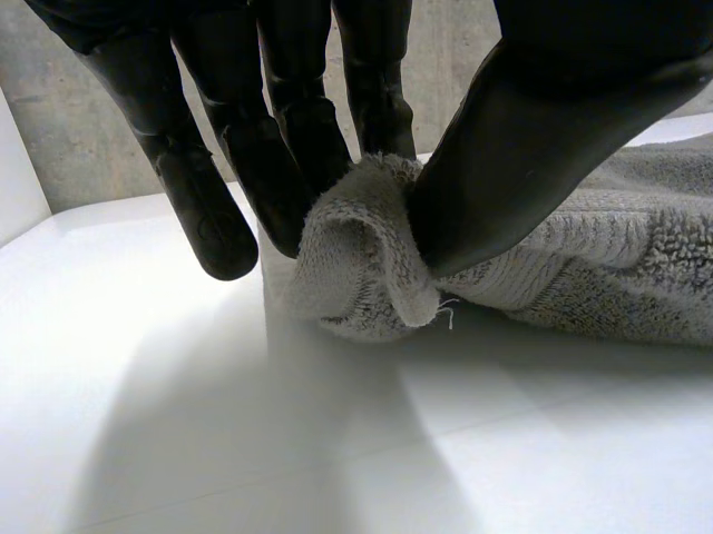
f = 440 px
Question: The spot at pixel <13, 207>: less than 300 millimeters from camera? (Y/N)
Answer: N

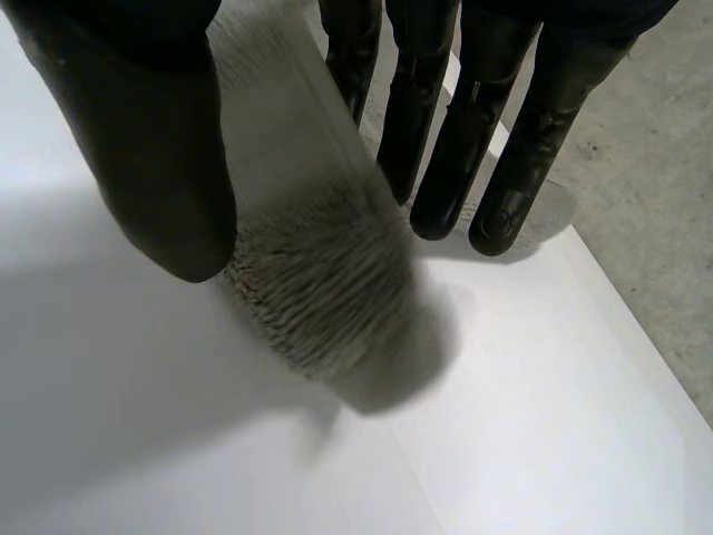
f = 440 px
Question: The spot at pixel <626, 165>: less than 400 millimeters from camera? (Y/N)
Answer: N

